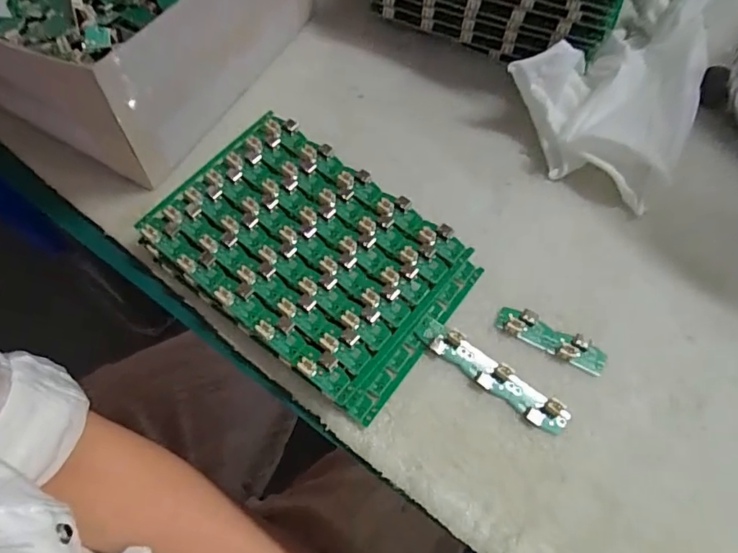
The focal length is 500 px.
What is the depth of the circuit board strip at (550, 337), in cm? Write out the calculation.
Edges: (497, 312), (605, 365)
Actual size: about 6.6 cm
Apparent size = sqrt((605 - 497)^2 + (365 - 312)^2) = 120 px
Depth = focal length * actual size / apparent size = 500 * 6.6 / 120 = 27.5 cm
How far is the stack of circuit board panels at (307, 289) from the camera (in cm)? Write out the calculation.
Edges: (193, 173), (422, 355)
Actual size: about 17.0 cm
Apparent size = sqrt((422 - 193)^2 + (355 - 173)^2) = 293 px
Depth = focal length * actual size / apparent size = 500 * 17.0 / 293 = 29.0 cm
